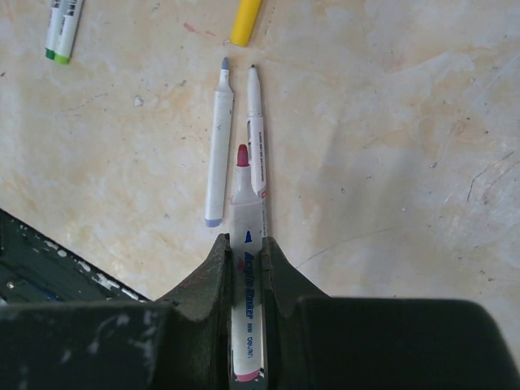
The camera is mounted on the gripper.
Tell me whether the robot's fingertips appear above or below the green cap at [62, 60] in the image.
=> below
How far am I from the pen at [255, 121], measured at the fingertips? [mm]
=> 81 mm
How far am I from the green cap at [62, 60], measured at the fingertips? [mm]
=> 227 mm
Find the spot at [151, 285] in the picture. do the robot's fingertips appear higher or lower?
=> higher
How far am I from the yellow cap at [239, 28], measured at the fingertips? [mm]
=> 123 mm
